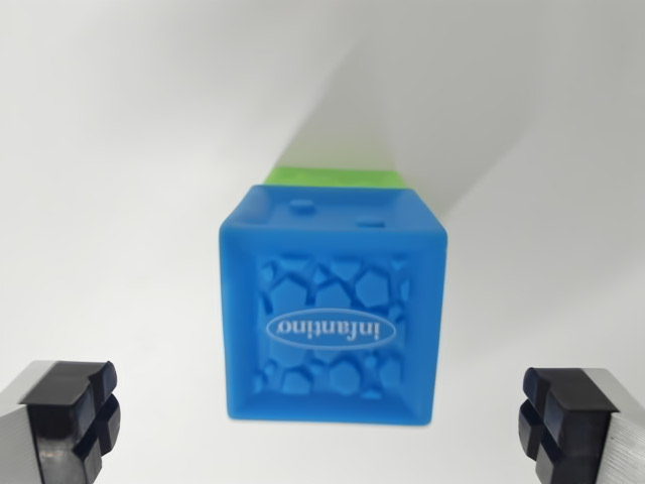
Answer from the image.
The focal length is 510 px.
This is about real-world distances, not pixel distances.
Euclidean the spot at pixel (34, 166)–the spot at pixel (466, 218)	7.3 inches.
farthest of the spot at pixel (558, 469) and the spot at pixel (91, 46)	The spot at pixel (91, 46).
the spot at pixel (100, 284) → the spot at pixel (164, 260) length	1.3 inches.
